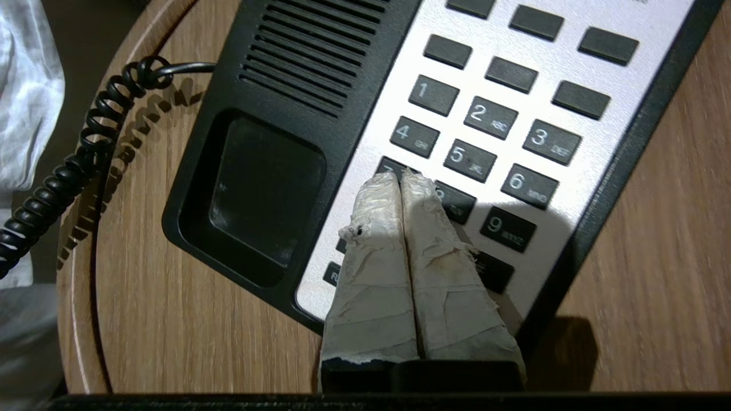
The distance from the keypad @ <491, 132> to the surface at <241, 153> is 10 centimeters.
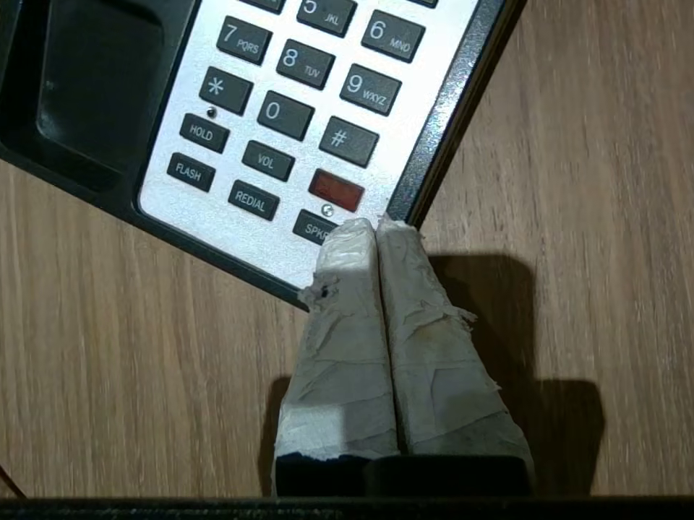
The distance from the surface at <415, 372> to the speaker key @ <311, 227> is 7 centimeters.
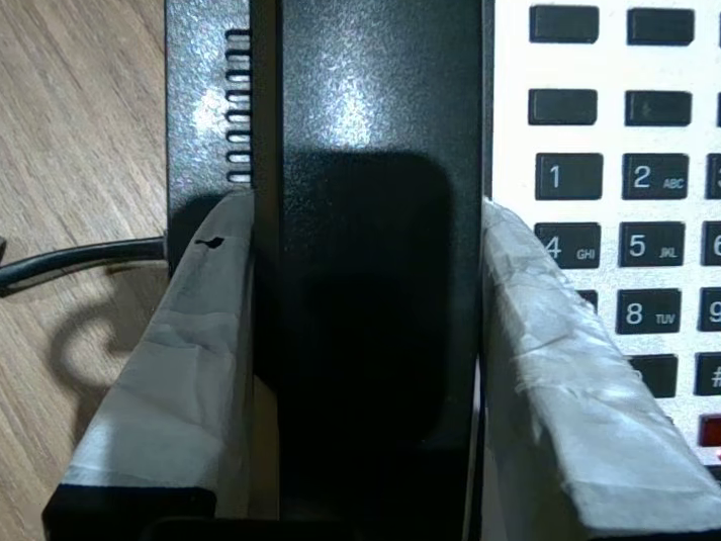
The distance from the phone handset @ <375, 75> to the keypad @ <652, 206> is 9 centimeters.
